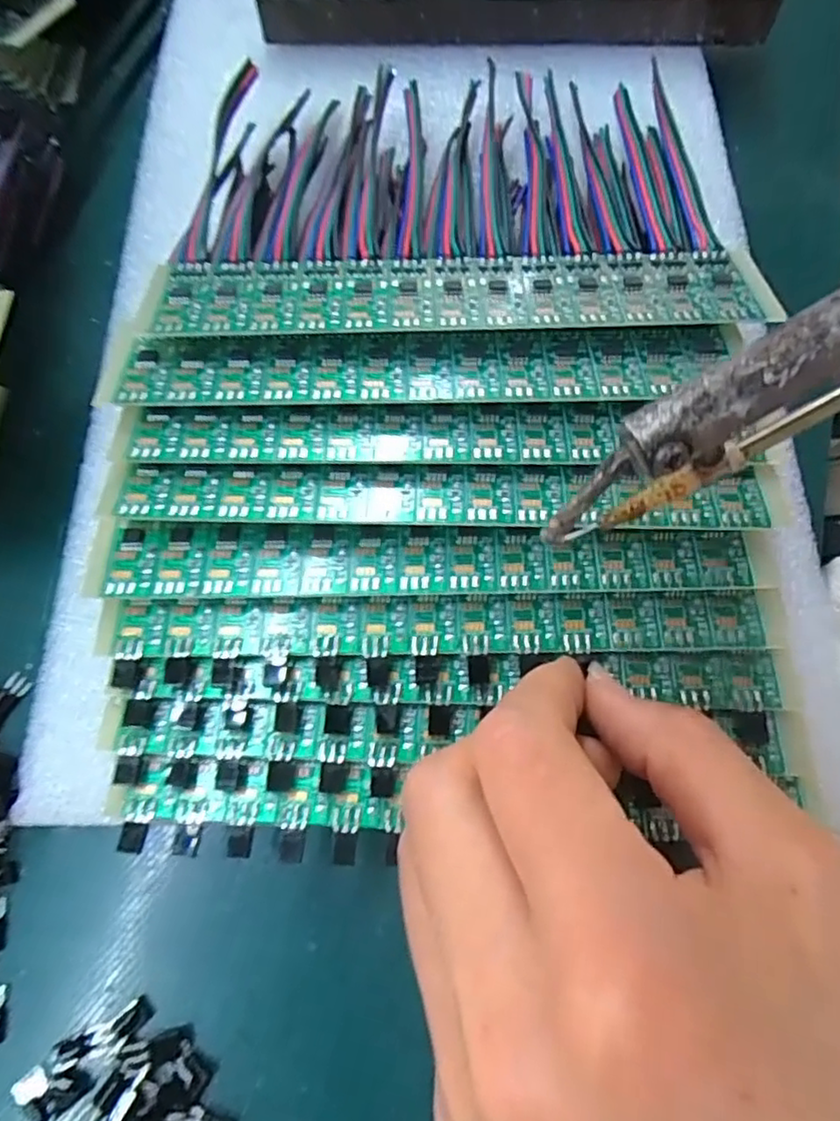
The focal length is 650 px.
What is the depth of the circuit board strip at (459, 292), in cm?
17.3
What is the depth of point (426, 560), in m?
0.158
